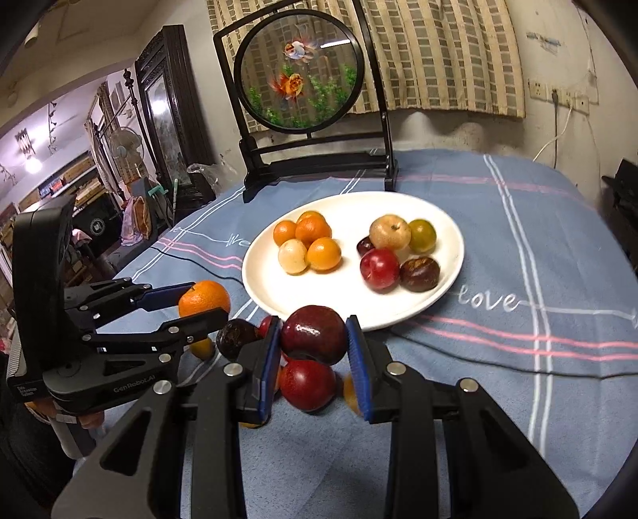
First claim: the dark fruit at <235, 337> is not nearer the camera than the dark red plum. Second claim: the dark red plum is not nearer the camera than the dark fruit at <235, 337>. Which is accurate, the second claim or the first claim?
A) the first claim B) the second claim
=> A)
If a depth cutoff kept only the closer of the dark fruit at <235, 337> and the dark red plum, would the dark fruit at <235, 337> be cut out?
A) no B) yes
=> B)
